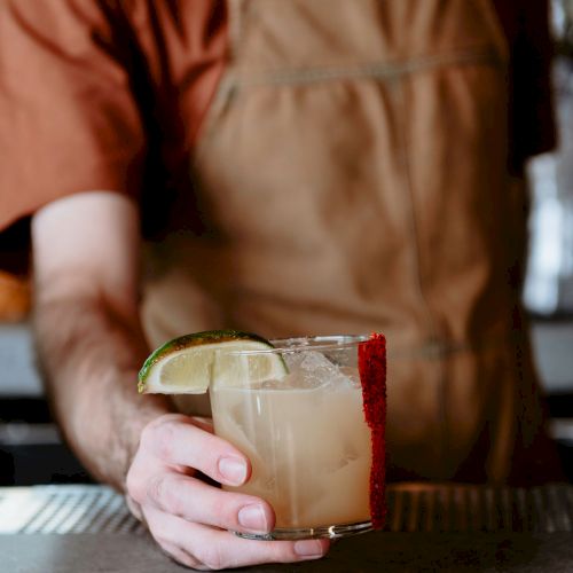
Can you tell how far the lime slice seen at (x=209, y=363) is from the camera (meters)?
About 0.787m from the camera.
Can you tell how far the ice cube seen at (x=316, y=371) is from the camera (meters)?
About 0.773m from the camera.
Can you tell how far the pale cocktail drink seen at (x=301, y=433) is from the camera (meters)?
About 0.775m from the camera.
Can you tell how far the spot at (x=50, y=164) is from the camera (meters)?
About 1.065m from the camera.
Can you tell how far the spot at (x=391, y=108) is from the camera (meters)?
About 1.162m from the camera.
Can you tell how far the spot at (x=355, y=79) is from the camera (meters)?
About 1.163m from the camera.
